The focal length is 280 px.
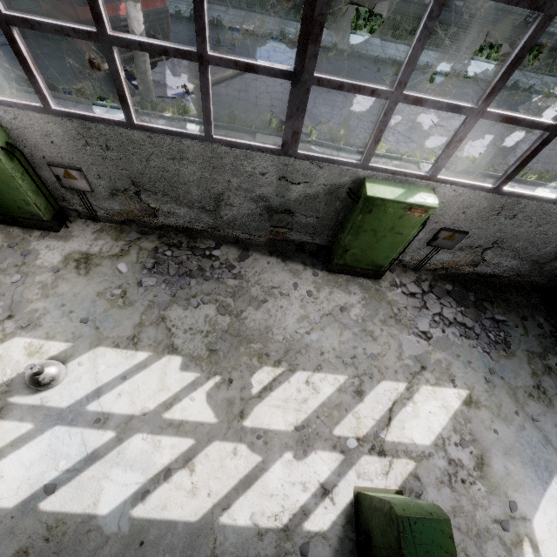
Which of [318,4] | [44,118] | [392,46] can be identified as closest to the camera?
[318,4]

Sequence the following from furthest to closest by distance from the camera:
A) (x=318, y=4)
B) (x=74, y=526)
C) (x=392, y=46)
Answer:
(x=392, y=46) > (x=74, y=526) > (x=318, y=4)

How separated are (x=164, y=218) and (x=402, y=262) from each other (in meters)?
6.02

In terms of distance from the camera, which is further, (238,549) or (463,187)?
(463,187)

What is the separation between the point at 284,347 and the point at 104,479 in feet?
11.8

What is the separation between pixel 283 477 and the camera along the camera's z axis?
15.2 ft

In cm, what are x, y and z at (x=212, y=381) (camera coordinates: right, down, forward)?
(-124, 195, 527)

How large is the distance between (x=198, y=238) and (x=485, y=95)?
19.7ft

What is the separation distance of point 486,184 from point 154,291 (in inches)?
274

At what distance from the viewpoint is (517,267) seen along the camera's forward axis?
277 inches

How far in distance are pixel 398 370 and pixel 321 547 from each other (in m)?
3.30

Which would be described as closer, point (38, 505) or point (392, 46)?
point (38, 505)

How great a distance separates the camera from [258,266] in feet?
22.3

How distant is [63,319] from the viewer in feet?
18.0

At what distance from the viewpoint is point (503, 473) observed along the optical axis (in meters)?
5.13

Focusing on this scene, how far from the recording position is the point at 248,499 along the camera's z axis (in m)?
4.43

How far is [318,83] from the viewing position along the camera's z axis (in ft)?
13.1

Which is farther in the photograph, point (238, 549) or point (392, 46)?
point (392, 46)

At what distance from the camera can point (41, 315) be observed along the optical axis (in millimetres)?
5465

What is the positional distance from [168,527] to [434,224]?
23.7 feet

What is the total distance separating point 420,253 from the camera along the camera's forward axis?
688 centimetres

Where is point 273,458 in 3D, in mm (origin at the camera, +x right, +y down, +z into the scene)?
(-82, 3073, 4762)

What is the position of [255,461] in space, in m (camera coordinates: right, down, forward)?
(-0.39, 3.09, 4.70)
